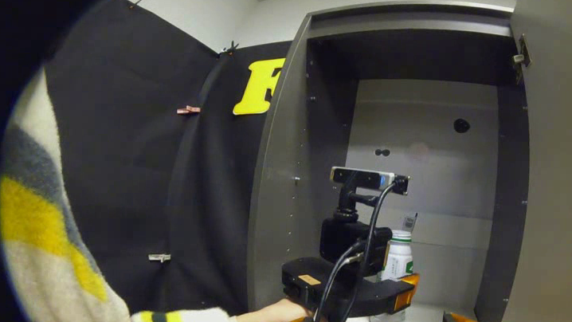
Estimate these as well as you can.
Estimate depth: the spot at <231, 145>. Give it in meters. Format: JSON
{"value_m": 0.991}
In this picture, how far from the camera is the spot at <397, 58>, in meters? Format: JSON
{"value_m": 0.469}
Can you tell how far the spot at <299, 106> is from the camera, in meters? Format: JSON
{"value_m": 0.433}
distance from camera to the spot at <227, 128>, in meters? Format: JSON
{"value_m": 1.017}
Now determine: the spot at <254, 275> or the spot at <438, 114>, which is farther from the camera? Format: JSON
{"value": "spot at <438, 114>"}
Can you tell how far the spot at <412, 202> is from the camera, in meters? Format: JSON
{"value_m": 0.479}
